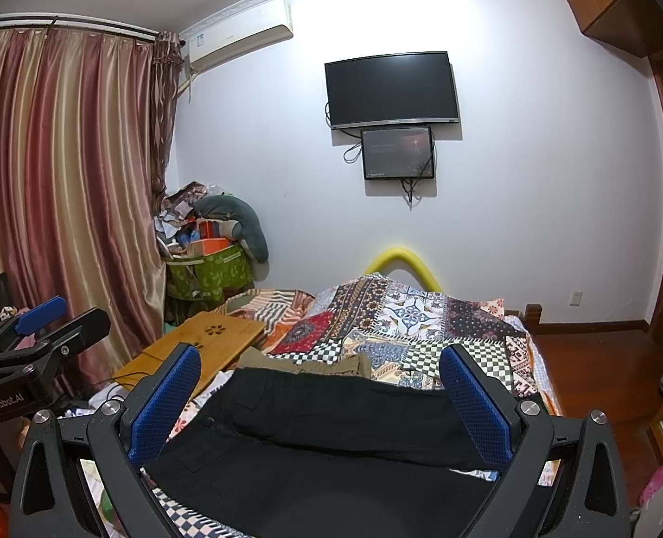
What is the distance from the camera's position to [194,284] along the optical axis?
1638 millimetres

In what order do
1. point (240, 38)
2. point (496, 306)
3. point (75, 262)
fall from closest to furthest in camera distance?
point (496, 306) < point (75, 262) < point (240, 38)

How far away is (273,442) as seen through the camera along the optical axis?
399mm

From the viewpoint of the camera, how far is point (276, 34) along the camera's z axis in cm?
139.1

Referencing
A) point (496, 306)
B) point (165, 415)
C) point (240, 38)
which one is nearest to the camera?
point (165, 415)

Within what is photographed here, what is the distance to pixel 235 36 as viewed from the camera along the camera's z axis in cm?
138.9

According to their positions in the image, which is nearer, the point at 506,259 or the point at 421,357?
the point at 421,357

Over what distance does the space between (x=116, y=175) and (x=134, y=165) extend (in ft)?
0.565

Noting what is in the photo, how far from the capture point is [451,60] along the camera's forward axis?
120.1 cm

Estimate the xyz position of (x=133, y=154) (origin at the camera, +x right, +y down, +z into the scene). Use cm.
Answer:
(-133.5, -78.1, 148.6)

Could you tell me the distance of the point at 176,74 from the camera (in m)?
1.687

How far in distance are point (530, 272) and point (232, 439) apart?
5.654ft

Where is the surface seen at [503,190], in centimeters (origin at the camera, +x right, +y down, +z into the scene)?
(96.3, -43.2, 134.9)

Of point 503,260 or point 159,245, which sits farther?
point 159,245

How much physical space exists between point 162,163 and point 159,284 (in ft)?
3.141

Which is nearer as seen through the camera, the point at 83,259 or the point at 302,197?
the point at 83,259

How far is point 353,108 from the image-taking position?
1420 mm

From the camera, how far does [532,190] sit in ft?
4.217

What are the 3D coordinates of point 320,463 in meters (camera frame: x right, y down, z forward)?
(-0.013, 0.280, 0.342)

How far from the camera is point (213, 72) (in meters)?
1.668

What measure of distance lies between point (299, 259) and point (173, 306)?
97.9 cm

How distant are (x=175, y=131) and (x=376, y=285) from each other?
2103 mm

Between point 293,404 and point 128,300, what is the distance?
1.482 m
